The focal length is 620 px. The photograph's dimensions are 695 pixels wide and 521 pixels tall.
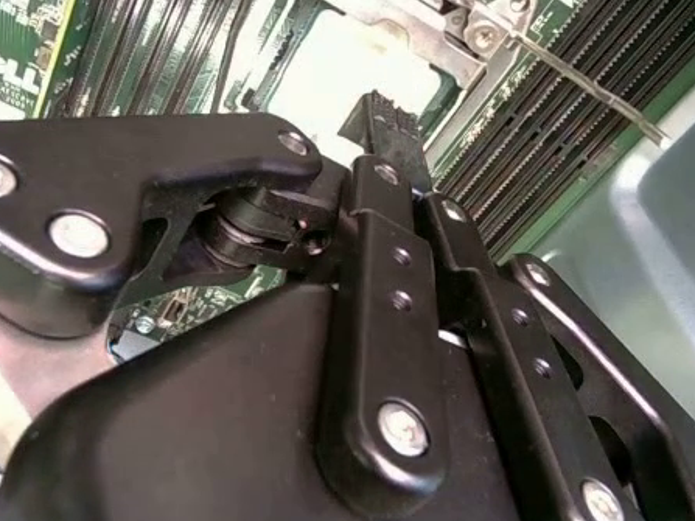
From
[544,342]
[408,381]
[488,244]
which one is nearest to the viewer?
[408,381]

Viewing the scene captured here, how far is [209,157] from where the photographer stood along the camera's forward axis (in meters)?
0.099

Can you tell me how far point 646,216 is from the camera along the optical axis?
7.78 inches

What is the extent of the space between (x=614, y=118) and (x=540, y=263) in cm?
9.1

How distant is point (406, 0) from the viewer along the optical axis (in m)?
0.172

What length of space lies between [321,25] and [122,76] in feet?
0.214

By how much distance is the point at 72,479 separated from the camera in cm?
5.4

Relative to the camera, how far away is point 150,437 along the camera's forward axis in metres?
0.060

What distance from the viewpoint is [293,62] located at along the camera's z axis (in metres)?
0.182

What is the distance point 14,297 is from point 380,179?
0.244ft

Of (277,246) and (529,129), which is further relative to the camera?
(529,129)

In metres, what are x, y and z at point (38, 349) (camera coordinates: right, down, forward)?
(-0.036, 0.010, 0.071)

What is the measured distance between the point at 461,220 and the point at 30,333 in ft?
0.289

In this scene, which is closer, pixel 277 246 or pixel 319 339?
pixel 319 339

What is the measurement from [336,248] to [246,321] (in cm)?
3.1

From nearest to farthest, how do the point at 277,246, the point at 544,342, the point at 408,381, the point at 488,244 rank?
the point at 408,381 → the point at 544,342 → the point at 277,246 → the point at 488,244

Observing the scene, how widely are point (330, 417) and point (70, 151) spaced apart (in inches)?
1.96

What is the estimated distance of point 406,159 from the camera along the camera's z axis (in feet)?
0.475

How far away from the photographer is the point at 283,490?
0.063 metres

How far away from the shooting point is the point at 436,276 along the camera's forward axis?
4.55 inches

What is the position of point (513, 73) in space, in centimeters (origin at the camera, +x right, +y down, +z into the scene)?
(5.2, -5.8, 19.1)

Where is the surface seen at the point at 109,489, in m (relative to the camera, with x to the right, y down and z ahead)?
(-0.021, 0.020, 0.054)

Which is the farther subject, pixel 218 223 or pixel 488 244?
pixel 488 244
